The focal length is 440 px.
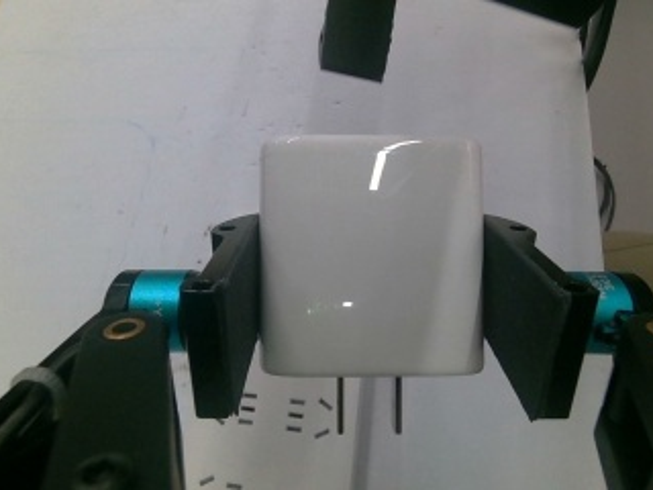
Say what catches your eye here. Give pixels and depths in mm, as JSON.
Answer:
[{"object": "strip", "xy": [294, 415], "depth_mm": 221}, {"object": "charger", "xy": [370, 254], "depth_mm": 96}]

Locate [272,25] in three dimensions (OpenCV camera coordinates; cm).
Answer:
(-4.3, -17.6, 35.5)

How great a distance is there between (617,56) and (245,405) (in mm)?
1279

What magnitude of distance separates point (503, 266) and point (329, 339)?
0.130 feet

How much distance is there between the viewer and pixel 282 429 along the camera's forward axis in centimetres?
21.9

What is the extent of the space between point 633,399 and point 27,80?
1.489 ft

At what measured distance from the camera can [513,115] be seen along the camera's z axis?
29.7cm

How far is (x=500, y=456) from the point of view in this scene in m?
0.23

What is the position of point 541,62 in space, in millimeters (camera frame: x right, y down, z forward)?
(151, -128, 308)

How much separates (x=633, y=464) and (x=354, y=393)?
165 millimetres

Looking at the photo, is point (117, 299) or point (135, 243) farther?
point (135, 243)

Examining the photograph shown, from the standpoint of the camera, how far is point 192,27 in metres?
0.37

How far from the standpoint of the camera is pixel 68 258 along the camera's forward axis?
30.3 cm

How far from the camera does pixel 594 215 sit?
26.6 centimetres

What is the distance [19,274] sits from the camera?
304mm

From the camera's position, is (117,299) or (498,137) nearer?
(117,299)

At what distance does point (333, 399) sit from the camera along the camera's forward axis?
0.725 ft

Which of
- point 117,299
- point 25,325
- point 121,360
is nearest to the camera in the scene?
point 121,360
